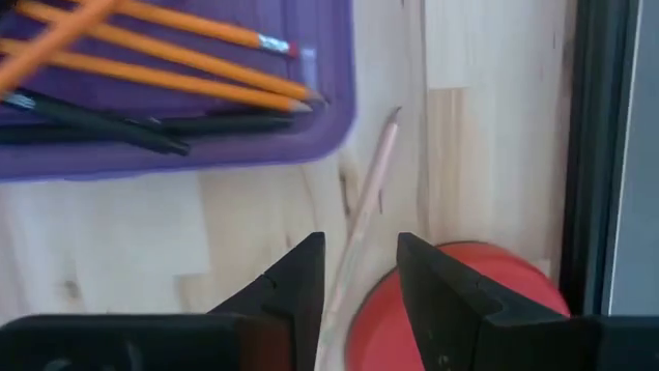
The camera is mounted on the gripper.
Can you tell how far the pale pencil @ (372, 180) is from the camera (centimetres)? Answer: 19.5 centimetres
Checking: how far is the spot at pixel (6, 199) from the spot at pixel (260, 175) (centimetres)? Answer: 12.5 centimetres
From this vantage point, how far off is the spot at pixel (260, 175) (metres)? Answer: 0.185 metres
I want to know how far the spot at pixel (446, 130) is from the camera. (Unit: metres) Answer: 0.197 metres
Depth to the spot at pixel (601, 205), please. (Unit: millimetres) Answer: 204 millimetres
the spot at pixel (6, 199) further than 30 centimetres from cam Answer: no
